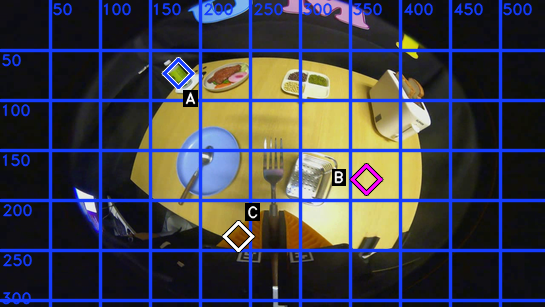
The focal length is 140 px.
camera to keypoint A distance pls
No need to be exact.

38 cm

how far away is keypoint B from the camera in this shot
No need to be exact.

31 cm

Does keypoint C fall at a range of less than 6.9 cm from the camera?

nope

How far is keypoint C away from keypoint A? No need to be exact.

71 cm

